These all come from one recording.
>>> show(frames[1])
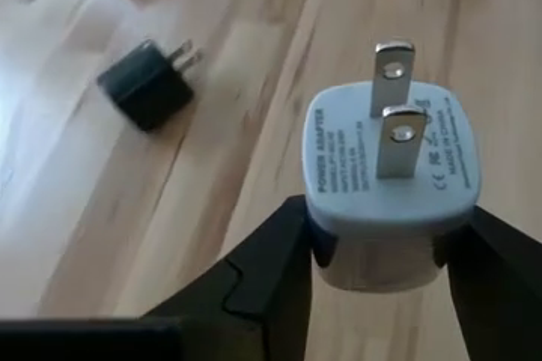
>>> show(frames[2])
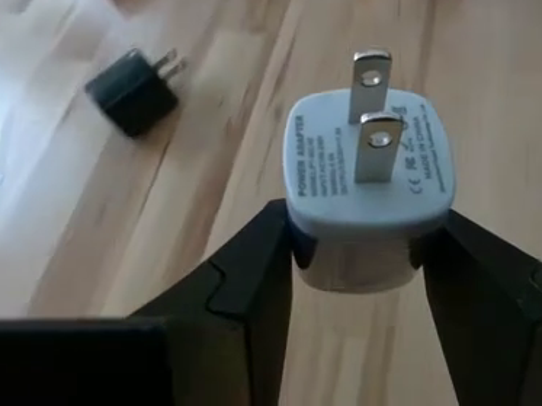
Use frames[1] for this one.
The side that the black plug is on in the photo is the left.
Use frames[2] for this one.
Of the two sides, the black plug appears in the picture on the left.
